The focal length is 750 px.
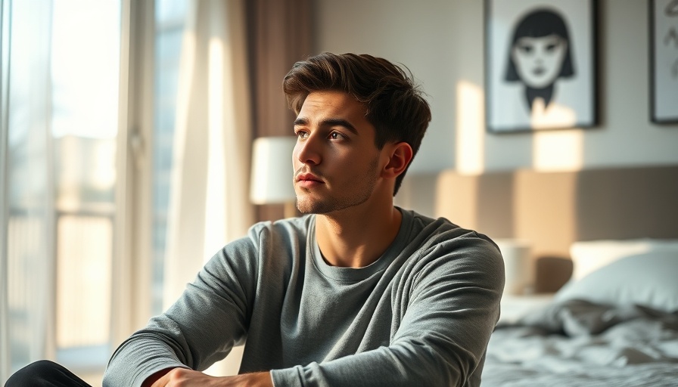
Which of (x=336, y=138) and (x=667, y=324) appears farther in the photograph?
(x=667, y=324)

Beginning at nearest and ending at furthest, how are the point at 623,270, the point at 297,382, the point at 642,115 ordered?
the point at 297,382 < the point at 623,270 < the point at 642,115

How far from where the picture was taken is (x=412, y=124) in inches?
69.2

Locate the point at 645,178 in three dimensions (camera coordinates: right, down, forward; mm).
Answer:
(1520, -73, 3711)

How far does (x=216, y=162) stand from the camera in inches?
164

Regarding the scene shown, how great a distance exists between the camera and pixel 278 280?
167 cm

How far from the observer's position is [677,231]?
3.63 meters

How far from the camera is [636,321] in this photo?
8.50 feet

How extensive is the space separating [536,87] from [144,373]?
3171 mm

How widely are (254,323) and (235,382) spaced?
37 centimetres

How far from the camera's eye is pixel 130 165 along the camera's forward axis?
3.76m

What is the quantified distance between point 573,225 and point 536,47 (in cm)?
99

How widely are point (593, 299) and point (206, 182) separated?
2087mm

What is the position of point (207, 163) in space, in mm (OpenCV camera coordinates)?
(-718, -163, 4094)

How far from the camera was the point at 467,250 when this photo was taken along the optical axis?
1.50m

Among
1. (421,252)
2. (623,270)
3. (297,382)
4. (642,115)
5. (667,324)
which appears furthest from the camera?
(642,115)

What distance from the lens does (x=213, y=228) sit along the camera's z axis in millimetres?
4121

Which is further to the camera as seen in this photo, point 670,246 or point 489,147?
point 489,147

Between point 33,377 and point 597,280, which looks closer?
point 33,377

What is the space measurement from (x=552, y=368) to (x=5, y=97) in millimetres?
2224

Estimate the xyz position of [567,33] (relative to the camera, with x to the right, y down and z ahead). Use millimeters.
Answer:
(1217, -851, 3982)

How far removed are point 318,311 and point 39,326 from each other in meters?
1.94

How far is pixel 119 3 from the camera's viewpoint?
142 inches
